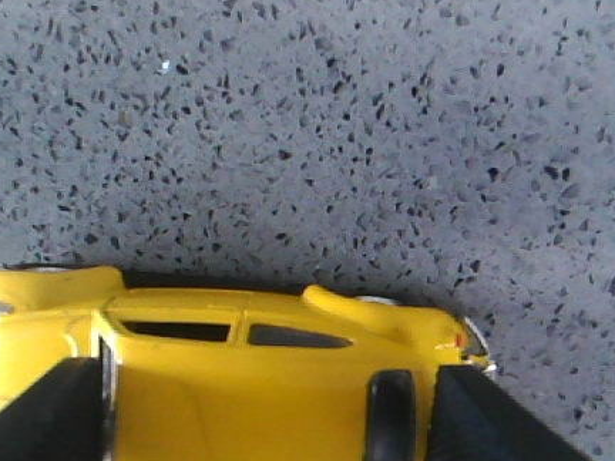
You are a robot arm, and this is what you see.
Question: Please tell me the depth of pixel <86, 115> as seen from the camera. Answer in mm. Just the number.
Answer: 152

Question: How far away from the viewer does pixel <255, 192> sit in mm? Just the number.
Answer: 152

Question: Depth estimate for pixel <359, 111>, please. Answer in mm. Just the number.
Answer: 150

Question: How far off is pixel <479, 34> from whoever took this picture in mm? Just the number.
Answer: 149

Question: I'd like the distance from the camera to pixel <611, 238>. Answer in mm. Just the number.
Answer: 151

Question: What's the z-distance of pixel <41, 448> from the camera in mm? Just the number.
Answer: 86

Question: How far into the scene is pixel <197, 199>, counting from the camera in mm? Just the number.
Answer: 152

